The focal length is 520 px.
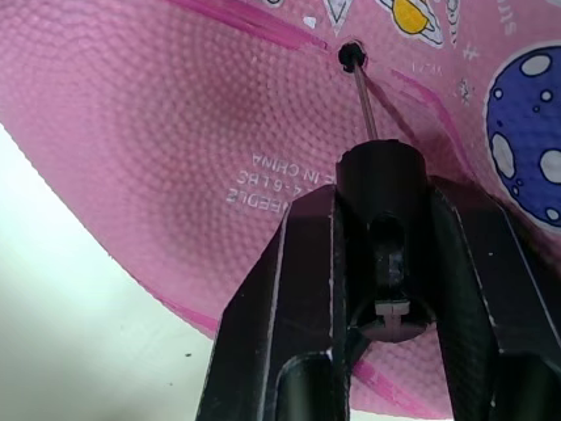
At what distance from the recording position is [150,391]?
0.592 feet

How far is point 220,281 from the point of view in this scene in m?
0.105

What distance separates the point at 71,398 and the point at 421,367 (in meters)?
0.134

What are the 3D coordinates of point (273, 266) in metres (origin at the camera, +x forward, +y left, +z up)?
(0.072, 0.001, -0.008)

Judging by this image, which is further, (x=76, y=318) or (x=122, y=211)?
(x=76, y=318)

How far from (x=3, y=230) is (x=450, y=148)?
16.2 cm

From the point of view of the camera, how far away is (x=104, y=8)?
9.5 centimetres

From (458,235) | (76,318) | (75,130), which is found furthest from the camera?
(76,318)

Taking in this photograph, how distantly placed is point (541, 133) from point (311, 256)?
0.119ft

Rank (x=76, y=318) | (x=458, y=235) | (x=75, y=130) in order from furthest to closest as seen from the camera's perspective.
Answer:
(x=76, y=318)
(x=75, y=130)
(x=458, y=235)

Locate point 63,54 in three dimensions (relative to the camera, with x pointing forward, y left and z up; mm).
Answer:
(97, 40, 29)

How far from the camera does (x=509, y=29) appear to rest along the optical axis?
0.068 m

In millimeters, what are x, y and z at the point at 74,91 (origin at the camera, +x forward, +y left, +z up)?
(98, 38, 22)

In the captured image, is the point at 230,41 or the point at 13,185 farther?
the point at 13,185

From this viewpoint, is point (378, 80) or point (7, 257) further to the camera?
point (7, 257)

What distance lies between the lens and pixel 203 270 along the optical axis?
0.105 meters

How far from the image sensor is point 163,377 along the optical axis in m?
0.180

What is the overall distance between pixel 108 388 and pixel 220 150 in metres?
0.115

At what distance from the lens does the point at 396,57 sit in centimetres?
10.7

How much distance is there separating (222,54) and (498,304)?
0.235ft

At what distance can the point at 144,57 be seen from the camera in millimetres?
97

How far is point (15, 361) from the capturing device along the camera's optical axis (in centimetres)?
18.8
